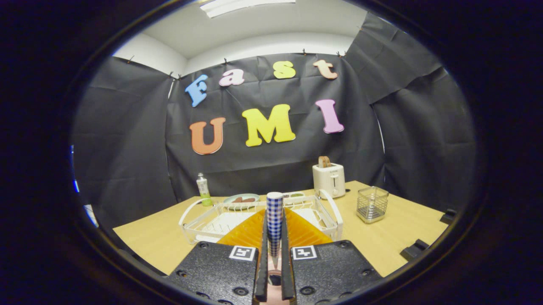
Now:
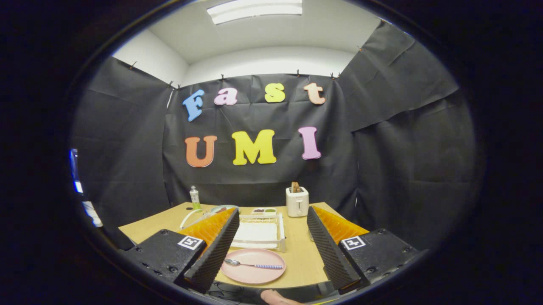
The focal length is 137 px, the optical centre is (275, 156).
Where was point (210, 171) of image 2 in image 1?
[220, 157]
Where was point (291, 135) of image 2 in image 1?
[308, 109]
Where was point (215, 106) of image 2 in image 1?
[221, 87]
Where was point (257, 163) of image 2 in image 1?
[274, 142]
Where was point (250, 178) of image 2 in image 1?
[266, 159]
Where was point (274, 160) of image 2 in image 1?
[293, 136]
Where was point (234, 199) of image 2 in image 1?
[250, 186]
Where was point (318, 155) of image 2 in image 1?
[341, 128]
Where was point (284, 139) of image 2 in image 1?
[301, 113]
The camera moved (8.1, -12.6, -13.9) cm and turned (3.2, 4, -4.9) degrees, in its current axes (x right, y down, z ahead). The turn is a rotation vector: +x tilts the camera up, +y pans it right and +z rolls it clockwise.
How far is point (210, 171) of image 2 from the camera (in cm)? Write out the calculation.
In image 1: (220, 157)
Lens distortion: too large to triangulate
Depth by eye ≈ 104.3 cm
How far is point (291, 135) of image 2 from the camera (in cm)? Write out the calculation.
In image 1: (308, 109)
Lens distortion: too large to triangulate
Depth by eye ≈ 111.3 cm
